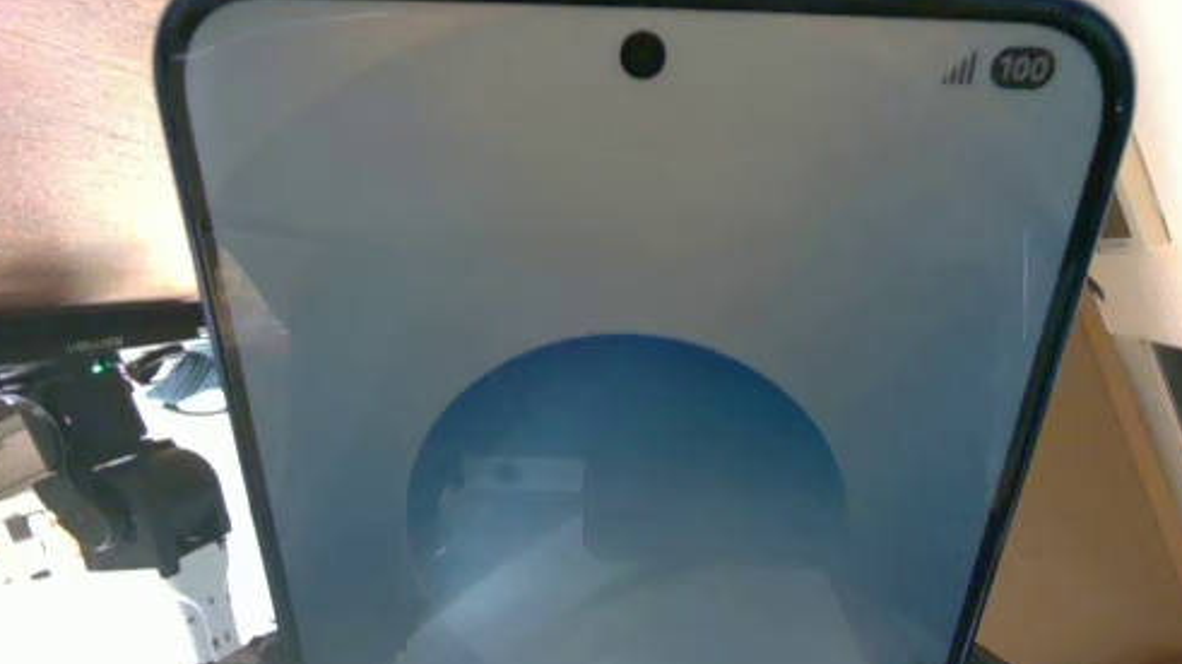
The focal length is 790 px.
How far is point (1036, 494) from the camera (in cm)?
91.5
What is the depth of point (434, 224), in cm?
6.7
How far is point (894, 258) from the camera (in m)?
0.068
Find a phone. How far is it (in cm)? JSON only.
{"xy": [641, 232], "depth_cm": 6.7}
